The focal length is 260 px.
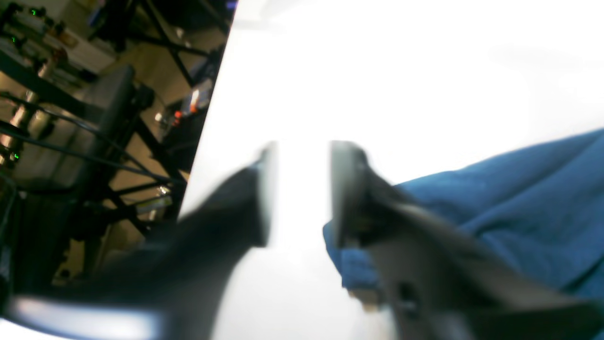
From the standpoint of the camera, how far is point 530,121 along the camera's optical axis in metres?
0.185

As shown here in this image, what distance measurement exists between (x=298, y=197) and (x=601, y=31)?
275mm

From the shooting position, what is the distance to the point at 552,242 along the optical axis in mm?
153

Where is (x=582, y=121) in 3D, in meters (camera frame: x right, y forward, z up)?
(0.185, 0.168, 0.035)

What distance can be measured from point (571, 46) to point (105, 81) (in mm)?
740

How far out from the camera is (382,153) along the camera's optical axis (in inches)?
9.47

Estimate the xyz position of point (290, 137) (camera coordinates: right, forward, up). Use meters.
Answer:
(-0.021, 0.319, 0.044)

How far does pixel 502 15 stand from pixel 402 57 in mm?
88

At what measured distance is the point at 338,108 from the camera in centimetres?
29.3

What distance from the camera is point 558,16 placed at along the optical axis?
0.659ft

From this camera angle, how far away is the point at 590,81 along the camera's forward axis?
17.4 cm

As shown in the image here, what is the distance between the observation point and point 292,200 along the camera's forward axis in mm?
278

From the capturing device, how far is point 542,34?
203 millimetres

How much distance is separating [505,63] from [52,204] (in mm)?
720

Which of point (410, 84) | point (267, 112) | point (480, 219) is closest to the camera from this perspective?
point (480, 219)

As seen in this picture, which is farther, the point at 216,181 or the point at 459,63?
the point at 216,181

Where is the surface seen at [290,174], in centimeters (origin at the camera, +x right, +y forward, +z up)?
(-1.9, 29.5, -0.2)

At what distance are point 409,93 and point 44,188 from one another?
672mm

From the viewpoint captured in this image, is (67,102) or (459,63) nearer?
(459,63)

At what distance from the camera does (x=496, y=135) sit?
19.4 centimetres

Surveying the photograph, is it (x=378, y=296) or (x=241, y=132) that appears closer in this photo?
(x=378, y=296)

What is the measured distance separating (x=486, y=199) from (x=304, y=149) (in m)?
0.182

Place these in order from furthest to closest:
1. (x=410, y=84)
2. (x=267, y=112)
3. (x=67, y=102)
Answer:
(x=67, y=102), (x=267, y=112), (x=410, y=84)
